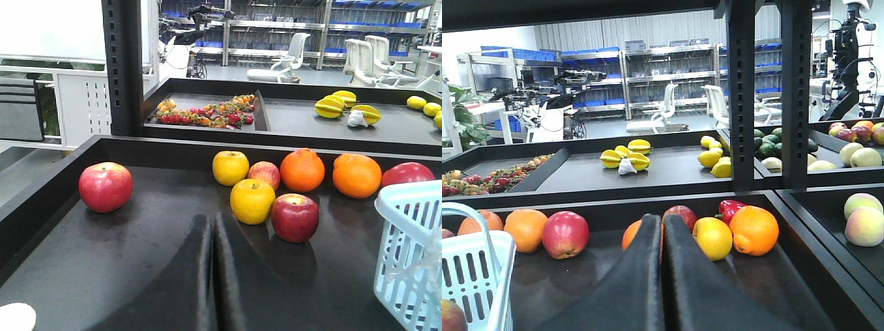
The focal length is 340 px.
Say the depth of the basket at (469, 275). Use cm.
50.9cm
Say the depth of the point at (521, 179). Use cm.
122.0cm
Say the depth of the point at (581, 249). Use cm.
71.7cm
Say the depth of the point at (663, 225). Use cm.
11.1cm
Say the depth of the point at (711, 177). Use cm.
115.1cm
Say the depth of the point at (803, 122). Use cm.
79.5cm
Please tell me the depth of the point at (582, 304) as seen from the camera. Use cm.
6.6cm
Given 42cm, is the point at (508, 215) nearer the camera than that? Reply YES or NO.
NO
